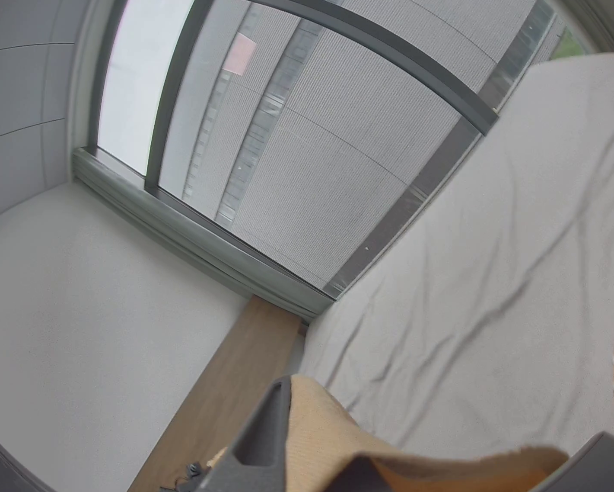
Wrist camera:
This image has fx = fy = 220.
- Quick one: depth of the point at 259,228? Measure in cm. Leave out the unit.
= 147.6
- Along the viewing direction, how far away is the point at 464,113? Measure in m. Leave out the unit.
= 0.875
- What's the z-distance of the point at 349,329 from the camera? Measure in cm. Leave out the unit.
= 101.3
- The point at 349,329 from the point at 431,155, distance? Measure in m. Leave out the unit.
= 0.964
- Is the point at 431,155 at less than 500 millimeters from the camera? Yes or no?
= No.
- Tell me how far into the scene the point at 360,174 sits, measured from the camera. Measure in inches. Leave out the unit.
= 46.0
